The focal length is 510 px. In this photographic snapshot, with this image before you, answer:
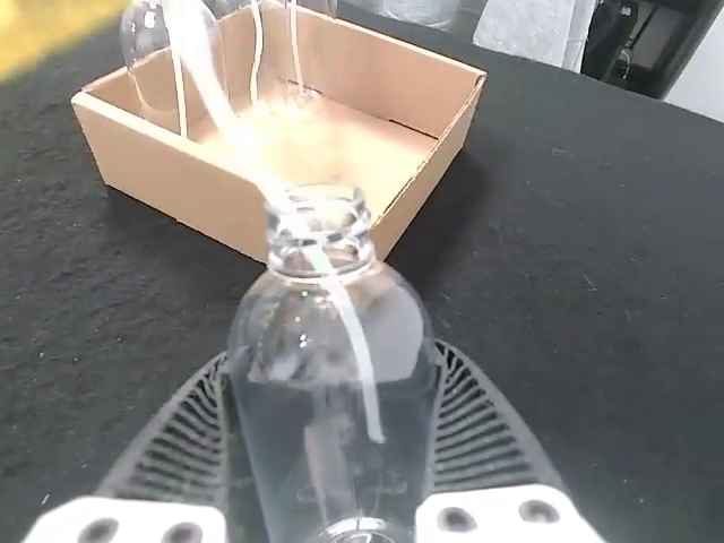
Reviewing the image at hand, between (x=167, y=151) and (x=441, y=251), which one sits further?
(x=441, y=251)

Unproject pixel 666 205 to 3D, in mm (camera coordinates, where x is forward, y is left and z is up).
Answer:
(307, -185, 36)

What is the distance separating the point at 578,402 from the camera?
0.217 meters

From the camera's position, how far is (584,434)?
0.208 meters

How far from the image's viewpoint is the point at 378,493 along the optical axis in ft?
0.416

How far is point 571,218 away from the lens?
29.1 cm

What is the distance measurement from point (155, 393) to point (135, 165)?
4.31 inches

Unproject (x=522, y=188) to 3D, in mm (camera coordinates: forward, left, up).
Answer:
(305, -99, 46)

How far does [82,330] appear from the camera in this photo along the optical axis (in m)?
0.217

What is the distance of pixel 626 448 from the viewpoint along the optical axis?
206 mm

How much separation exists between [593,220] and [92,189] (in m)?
0.274

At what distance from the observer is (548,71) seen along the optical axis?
0.398 meters

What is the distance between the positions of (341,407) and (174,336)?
12.3 cm

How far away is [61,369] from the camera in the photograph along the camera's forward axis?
20.6 cm

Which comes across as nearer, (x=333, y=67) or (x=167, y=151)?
(x=167, y=151)

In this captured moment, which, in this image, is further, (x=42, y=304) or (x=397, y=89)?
(x=397, y=89)

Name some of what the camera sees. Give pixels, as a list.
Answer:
- clear bottle (328, 397)

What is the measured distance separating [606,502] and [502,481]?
122 millimetres
